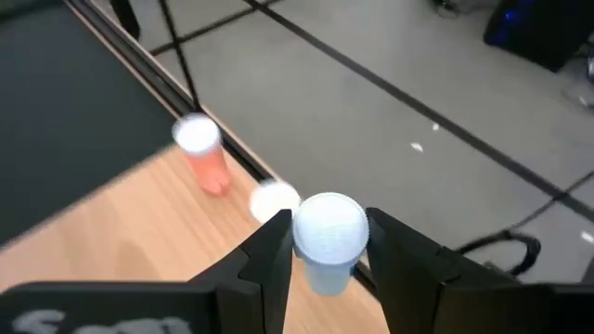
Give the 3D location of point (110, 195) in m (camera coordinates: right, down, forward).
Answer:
(-0.145, 0.021, 0.230)

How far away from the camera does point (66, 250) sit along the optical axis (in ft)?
0.676

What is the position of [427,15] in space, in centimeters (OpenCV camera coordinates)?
(89.4, -106.1, 205.3)

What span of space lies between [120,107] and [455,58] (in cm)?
192.9

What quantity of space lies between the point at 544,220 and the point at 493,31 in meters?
1.231

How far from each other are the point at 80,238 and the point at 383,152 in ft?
4.277

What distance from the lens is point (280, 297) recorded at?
0.078 meters

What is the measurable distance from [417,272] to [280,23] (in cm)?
212.7

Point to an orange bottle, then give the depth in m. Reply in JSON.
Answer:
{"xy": [205, 153], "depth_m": 0.187}

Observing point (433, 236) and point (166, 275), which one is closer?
point (166, 275)

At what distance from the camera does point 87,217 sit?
8.64 inches

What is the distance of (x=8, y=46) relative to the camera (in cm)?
40.1

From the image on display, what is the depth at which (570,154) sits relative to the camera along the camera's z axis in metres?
1.389

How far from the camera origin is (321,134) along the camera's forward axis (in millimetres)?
1436

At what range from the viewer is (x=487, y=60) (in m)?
1.777

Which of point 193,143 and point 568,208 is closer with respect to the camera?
point 193,143

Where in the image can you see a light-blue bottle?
[327,273]

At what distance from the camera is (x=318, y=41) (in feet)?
6.083

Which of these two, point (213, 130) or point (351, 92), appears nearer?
point (213, 130)
